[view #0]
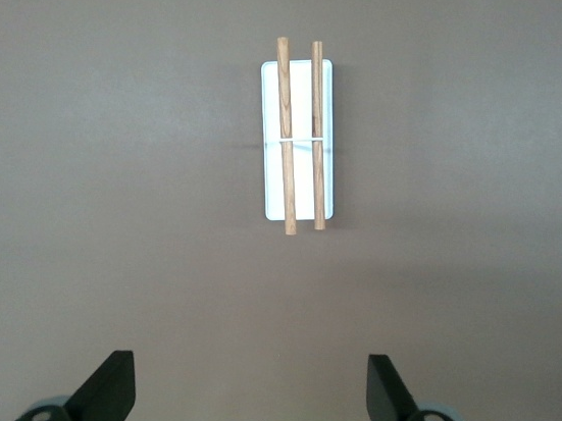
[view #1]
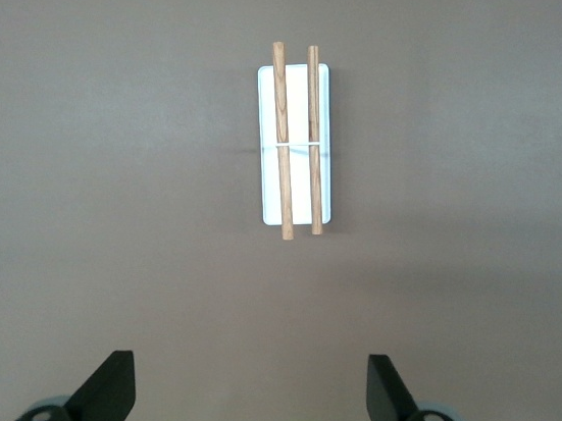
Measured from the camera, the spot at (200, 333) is 66.1 cm away.
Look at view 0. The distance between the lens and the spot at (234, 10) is 59.9 cm.
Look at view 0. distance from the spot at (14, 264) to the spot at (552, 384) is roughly 93.7 cm
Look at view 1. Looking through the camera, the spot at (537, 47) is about 59.0 cm away.
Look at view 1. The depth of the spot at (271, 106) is 60.2 cm.
